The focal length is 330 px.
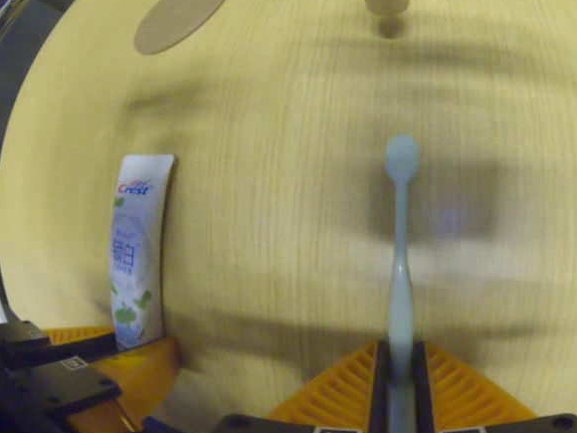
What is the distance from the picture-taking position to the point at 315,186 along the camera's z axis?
151 millimetres

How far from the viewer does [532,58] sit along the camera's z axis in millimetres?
111

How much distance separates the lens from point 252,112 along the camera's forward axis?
0.547ft

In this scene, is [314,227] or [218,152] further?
[218,152]

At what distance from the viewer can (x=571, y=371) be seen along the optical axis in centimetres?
9.9

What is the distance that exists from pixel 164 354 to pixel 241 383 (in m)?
0.05

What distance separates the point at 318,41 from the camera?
156 millimetres

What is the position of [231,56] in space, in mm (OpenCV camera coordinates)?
(-44, -110, 177)

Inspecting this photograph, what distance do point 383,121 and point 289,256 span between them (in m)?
0.09

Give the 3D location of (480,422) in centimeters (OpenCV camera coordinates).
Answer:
(4.7, 6.8, 6.1)

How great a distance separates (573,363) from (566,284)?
0.06 meters

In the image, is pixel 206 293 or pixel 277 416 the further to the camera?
pixel 206 293

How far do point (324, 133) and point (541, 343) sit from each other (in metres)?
0.16

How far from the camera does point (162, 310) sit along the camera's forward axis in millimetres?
186

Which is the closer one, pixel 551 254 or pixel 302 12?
pixel 551 254

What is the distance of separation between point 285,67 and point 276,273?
0.12 meters

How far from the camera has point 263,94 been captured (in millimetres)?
165

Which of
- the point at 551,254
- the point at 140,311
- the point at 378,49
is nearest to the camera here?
the point at 551,254

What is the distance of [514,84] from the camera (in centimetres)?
11.6

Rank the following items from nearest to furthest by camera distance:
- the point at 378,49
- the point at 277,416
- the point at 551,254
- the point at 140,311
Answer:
the point at 277,416
the point at 551,254
the point at 378,49
the point at 140,311

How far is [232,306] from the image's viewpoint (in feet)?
0.55

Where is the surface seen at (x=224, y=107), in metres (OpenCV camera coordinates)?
(-0.041, -0.069, 0.174)

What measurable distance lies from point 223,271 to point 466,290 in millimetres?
122
